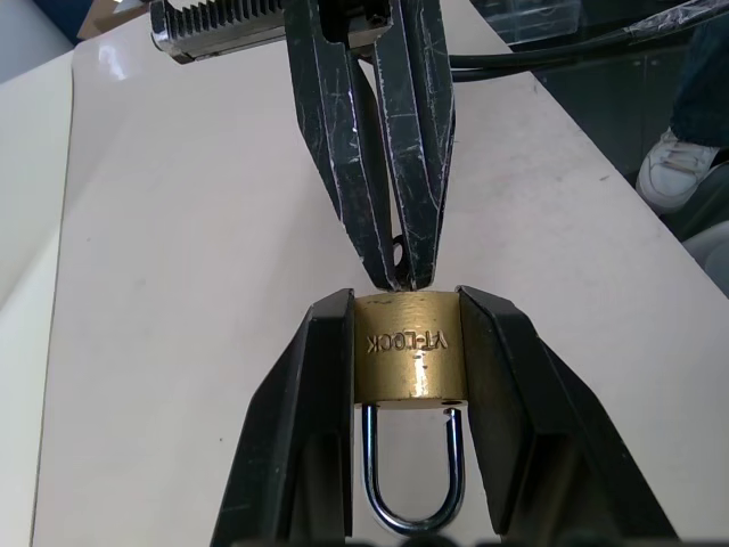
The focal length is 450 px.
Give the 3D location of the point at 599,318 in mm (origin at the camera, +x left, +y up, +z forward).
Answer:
(-115, -19, 216)

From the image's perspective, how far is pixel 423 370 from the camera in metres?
0.088

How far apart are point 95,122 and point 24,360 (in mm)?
257

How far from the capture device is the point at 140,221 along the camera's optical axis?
35.5 centimetres

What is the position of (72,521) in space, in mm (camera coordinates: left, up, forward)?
(157, -132, 244)

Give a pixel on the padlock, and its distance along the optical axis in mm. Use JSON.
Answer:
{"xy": [409, 362], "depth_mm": 89}

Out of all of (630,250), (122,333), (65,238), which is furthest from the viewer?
(65,238)

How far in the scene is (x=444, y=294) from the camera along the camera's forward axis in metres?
0.096

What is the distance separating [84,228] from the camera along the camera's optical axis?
0.373 meters

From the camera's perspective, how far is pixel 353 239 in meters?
0.091

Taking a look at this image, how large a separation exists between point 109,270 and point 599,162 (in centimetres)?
34.2

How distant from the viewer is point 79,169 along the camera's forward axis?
0.419 metres

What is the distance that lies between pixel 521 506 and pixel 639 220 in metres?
0.214

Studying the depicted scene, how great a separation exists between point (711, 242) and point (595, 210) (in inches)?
6.08

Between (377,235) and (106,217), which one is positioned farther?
(106,217)

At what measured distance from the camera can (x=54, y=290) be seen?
1.131 ft

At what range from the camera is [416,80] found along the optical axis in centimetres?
8.6

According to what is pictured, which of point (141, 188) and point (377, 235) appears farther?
point (141, 188)
